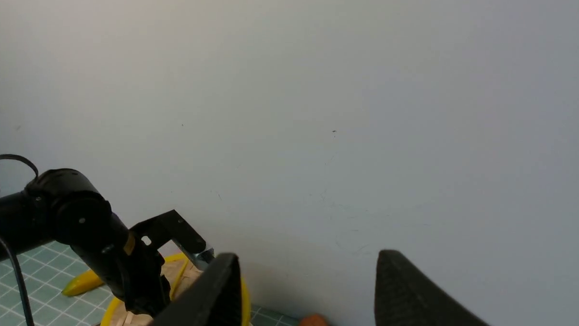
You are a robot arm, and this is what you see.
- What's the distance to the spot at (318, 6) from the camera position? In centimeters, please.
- Around 54.7 cm.
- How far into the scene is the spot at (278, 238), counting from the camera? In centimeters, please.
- Close to 75.5 cm.
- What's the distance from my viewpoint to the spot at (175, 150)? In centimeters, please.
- Around 75.7 cm.
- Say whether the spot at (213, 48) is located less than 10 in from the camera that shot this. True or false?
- False
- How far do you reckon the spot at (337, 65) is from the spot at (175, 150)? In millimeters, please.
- Estimated: 336 mm.
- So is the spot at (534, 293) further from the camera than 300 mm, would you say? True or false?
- True
